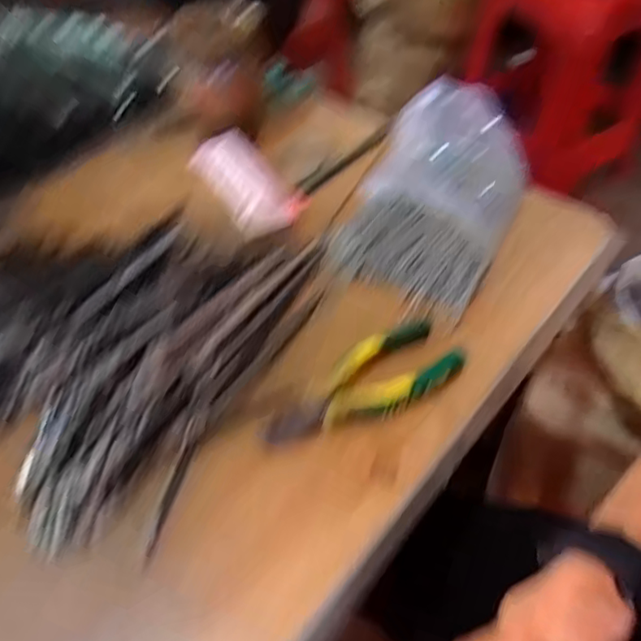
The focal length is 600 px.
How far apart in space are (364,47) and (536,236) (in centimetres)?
169.9

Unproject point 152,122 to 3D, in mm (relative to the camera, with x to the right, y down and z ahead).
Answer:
(-171, -202, 661)

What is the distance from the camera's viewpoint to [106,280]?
48.7cm

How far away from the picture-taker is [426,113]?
57.0cm

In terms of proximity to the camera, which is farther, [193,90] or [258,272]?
[193,90]

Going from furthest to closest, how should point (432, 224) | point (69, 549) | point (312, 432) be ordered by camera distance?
point (432, 224)
point (312, 432)
point (69, 549)

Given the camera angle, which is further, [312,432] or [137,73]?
[137,73]

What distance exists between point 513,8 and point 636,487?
1.560m

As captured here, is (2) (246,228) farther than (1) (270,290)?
Yes

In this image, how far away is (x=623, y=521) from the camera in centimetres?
29.8

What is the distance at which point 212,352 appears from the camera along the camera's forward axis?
1.444 feet

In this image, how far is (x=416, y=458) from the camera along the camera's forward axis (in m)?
0.396

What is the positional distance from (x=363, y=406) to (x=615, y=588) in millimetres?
196

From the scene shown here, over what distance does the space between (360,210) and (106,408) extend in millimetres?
277

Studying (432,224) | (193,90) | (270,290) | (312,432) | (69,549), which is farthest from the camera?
(193,90)

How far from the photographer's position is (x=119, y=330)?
0.444 meters

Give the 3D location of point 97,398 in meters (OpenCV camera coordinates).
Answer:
(-0.144, 0.052, 0.401)

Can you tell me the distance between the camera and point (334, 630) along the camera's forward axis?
33.1 cm

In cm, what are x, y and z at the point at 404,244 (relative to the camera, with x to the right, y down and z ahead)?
(7.3, -6.3, 51.8)

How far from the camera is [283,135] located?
69.4 cm

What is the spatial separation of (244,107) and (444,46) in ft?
4.835

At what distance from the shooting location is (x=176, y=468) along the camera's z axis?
389mm

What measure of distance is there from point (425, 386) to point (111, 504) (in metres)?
0.220
